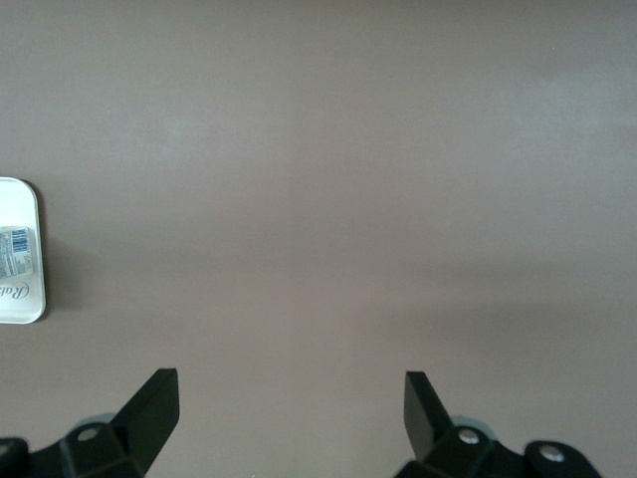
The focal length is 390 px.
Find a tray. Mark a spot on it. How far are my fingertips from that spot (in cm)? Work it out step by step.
Where the fingertips would meet: at (295, 380), depth ≈ 16.4 cm
Tray: at (19, 299), depth ≈ 58.2 cm
Ahead = object depth - fingertip depth = 58.2 - 16.4 = 41.8 cm
Right of the fingertips ≈ -44.9 cm
Down from the fingertips ≈ 3.0 cm
Straight-line distance = sqrt(ahead^2 + right^2 + down^2) = sqrt(41.8^2 + (-44.9)^2 + 3.0^2) = 61.4 cm
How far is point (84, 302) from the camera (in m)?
0.590
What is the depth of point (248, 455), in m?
0.624
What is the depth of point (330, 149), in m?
0.544
